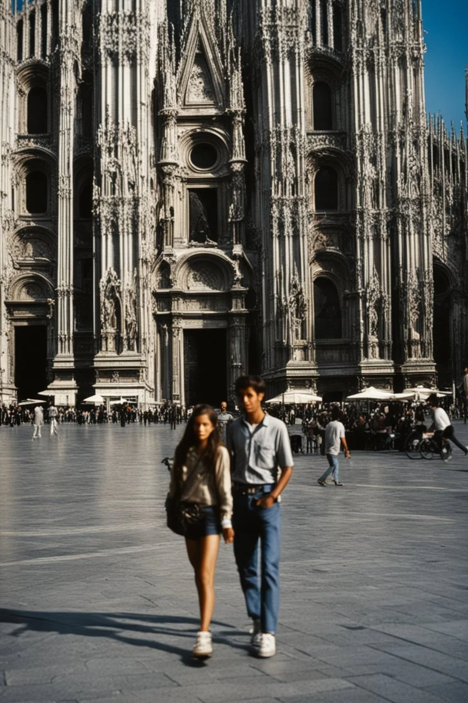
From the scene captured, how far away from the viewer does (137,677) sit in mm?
4734

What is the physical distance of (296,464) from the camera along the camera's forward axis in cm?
2021

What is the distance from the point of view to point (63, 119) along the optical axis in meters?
48.1

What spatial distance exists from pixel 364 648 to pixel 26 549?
4.40m

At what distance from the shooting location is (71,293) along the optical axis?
47.4 metres

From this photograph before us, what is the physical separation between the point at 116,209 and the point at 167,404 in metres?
10.1

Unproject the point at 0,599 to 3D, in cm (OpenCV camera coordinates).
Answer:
(-165, 175, 661)

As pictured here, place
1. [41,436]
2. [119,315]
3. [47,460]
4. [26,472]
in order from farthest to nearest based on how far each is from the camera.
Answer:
[119,315]
[41,436]
[47,460]
[26,472]

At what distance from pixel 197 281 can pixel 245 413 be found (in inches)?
1718

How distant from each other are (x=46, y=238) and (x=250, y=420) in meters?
45.3

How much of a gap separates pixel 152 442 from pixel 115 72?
83.7ft

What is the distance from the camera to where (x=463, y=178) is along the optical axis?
49886mm

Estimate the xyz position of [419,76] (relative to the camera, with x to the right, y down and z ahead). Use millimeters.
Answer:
(9573, -14179, 48086)

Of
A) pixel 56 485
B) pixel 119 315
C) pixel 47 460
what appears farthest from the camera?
pixel 119 315

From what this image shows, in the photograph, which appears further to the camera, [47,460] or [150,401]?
[150,401]

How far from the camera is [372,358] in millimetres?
46277

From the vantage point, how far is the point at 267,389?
4804 centimetres

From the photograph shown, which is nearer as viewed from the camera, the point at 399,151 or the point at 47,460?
the point at 47,460

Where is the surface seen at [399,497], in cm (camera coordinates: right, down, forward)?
(226, 200, 1279)

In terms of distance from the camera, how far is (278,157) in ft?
153

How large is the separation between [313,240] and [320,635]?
145 feet

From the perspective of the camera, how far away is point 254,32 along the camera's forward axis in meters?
49.6

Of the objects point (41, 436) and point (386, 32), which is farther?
point (386, 32)
